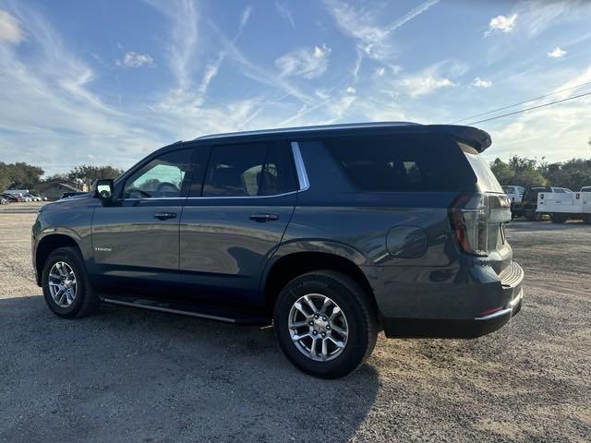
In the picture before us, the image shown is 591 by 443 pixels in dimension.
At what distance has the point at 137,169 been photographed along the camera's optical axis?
4.59 metres

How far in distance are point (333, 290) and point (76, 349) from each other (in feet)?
8.33

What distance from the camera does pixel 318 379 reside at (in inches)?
135

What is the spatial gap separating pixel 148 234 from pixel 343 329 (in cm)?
219

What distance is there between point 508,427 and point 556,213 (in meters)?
23.6

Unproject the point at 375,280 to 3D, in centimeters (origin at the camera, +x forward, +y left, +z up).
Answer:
(320, -59, -43)

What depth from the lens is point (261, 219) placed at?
144 inches

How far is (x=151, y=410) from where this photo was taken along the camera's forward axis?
2963 millimetres

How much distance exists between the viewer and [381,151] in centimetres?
343

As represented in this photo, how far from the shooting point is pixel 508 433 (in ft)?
8.80

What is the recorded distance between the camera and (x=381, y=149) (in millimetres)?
3434

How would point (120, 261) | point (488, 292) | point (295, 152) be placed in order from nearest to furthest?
point (488, 292), point (295, 152), point (120, 261)

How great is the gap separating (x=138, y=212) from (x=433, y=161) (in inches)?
114

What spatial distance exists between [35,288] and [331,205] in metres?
5.36

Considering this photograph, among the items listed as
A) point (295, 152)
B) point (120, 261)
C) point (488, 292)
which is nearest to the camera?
point (488, 292)

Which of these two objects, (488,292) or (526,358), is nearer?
(488,292)

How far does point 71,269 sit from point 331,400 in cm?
341

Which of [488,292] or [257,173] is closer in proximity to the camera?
[488,292]

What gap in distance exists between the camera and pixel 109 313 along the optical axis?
5.23 meters

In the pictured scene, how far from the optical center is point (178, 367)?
3.67 metres

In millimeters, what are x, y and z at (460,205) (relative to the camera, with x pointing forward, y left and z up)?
(3027, -1151, 113)

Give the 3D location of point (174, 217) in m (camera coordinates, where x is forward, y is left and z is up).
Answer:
(4.14, 1.15, 0.04)

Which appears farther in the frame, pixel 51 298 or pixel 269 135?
pixel 51 298
